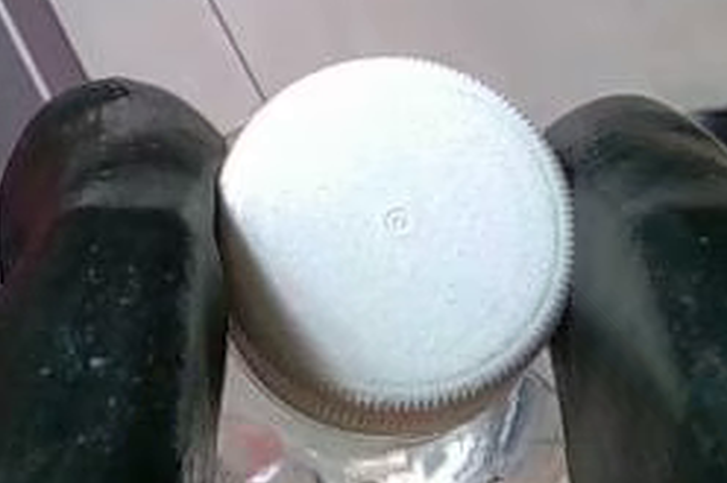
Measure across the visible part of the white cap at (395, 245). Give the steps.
Physical size ≈ 2.8 cm
Endpoints: (395, 60), (395, 431)
Size in pixels = 431 - 60 = 371 px
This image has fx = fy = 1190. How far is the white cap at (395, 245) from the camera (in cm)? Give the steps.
Depth = focal length * physical size / size in pixels = 1190 * 2.8 / 371 = 9.0 cm
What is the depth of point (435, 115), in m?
0.089
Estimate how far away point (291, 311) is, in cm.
8.4
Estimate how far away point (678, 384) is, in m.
0.064
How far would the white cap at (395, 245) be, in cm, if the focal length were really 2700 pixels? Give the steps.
Depth = focal length * physical size / size in pixels = 2700 * 2.8 / 371 = 20.4 cm
